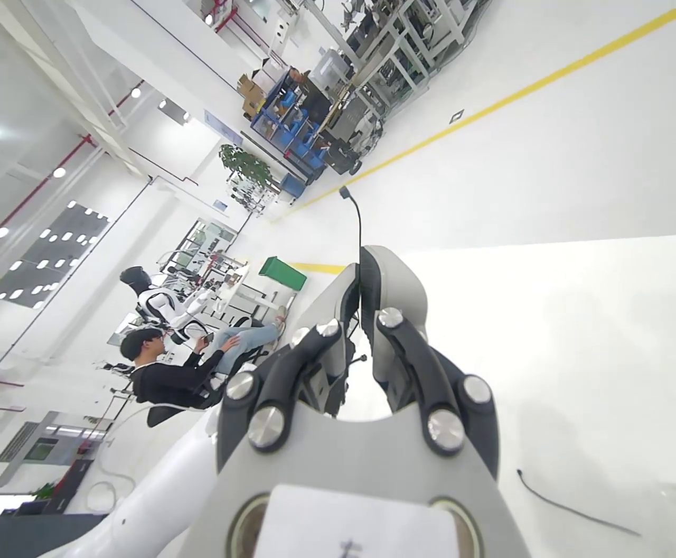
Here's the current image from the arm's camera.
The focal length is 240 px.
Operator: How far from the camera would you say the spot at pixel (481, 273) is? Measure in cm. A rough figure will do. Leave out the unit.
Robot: 44
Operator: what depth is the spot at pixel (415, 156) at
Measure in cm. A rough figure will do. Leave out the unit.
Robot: 238
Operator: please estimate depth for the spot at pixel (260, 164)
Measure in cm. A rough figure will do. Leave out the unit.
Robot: 493
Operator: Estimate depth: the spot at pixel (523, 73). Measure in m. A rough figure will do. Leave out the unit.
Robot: 1.78
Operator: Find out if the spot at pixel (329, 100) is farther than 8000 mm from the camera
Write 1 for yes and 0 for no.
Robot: 0
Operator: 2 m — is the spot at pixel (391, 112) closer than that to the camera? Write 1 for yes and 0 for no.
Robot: 0
